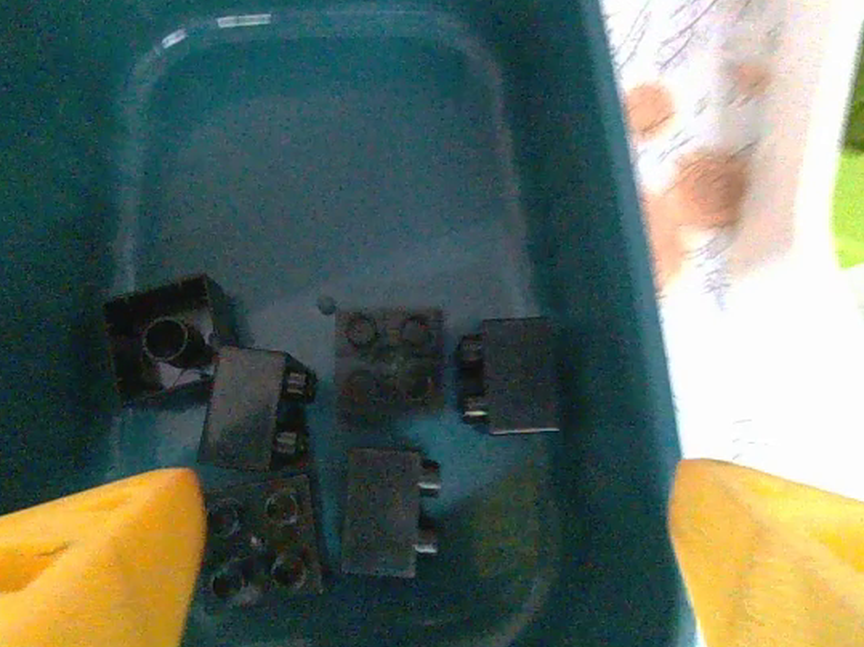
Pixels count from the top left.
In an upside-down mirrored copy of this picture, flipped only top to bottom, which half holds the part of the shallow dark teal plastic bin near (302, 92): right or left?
left
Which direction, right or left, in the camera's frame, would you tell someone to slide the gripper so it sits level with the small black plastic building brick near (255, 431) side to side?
left
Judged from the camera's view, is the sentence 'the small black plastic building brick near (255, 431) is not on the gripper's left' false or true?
false
